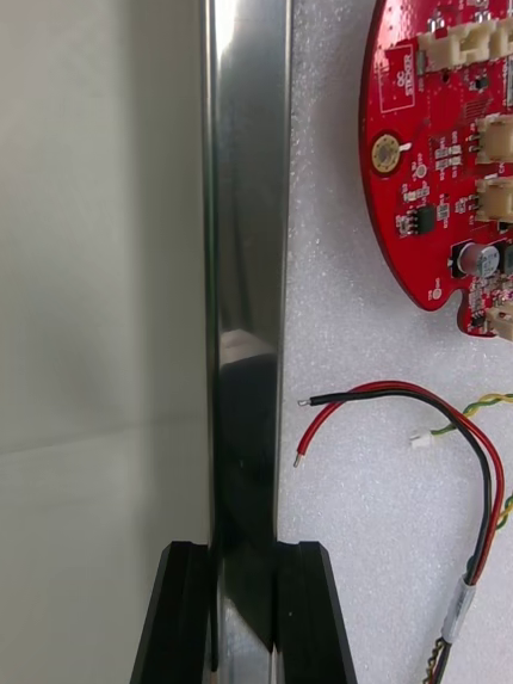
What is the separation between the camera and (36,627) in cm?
14.7

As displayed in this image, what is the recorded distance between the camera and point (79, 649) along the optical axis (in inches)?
6.12

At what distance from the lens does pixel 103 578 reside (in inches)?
5.83

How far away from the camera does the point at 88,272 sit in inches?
4.53

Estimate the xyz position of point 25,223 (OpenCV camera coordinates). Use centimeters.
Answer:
(-5.4, -2.7, 10.7)

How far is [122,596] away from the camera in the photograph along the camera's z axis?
15.3 centimetres

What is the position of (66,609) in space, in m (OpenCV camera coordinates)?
(-0.060, 0.084, 0.148)

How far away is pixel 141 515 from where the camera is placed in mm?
144

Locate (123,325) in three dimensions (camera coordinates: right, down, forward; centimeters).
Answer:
(-3.5, -0.4, 12.2)

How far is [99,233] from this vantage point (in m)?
0.11

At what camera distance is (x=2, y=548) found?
5.29 inches

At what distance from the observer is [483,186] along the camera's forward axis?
0.433ft
